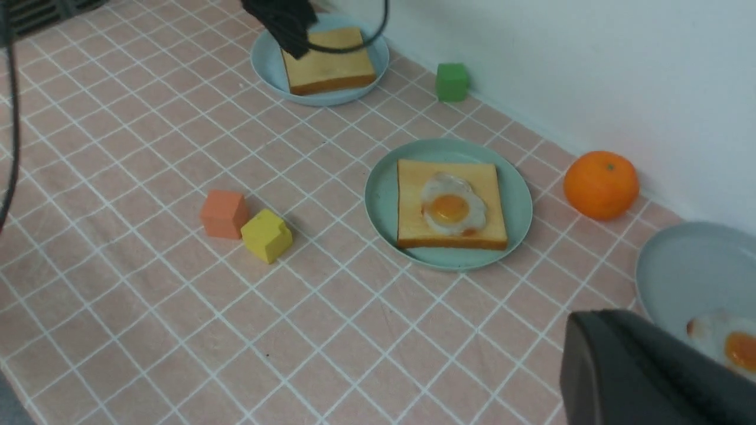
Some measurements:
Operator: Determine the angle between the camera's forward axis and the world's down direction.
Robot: 38 degrees.
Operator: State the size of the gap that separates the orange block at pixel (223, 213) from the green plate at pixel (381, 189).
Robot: 13 cm.
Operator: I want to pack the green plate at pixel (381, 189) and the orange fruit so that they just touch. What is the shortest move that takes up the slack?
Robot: 4 cm.
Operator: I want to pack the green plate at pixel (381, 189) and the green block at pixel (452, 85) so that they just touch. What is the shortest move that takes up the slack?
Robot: 9 cm.
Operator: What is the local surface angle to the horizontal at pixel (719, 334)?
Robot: 2 degrees.
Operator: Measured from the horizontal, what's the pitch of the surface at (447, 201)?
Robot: 8 degrees.
